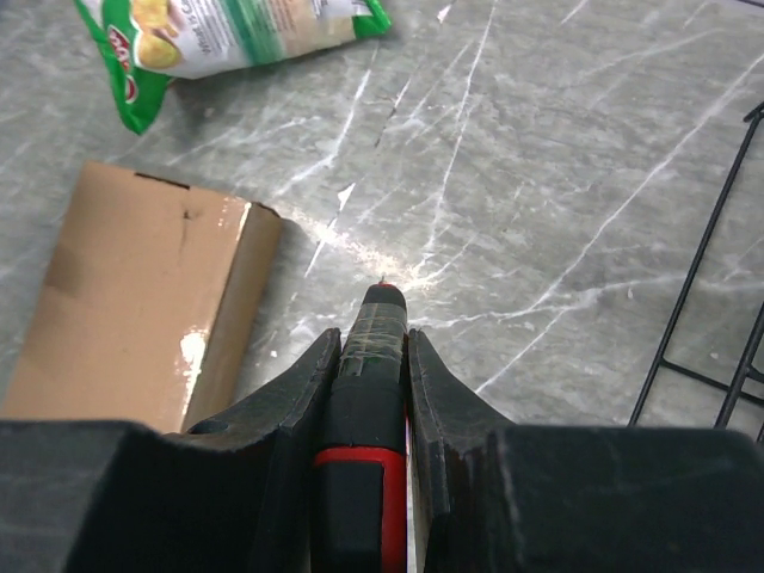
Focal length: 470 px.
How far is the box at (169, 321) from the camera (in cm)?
42.8
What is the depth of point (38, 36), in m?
0.541
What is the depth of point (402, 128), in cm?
43.7
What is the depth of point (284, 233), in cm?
44.9
